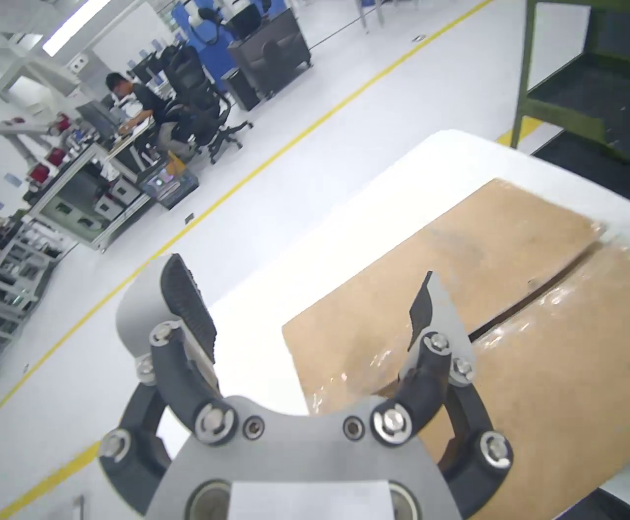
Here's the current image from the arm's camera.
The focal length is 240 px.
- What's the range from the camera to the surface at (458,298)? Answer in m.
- about 0.216m
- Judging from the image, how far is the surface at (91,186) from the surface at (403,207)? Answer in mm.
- about 3903mm
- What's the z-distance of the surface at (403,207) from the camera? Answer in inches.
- about 19.7in
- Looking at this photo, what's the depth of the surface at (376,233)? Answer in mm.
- about 500mm
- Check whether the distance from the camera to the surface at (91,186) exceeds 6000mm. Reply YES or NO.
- NO
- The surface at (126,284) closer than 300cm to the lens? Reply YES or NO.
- YES
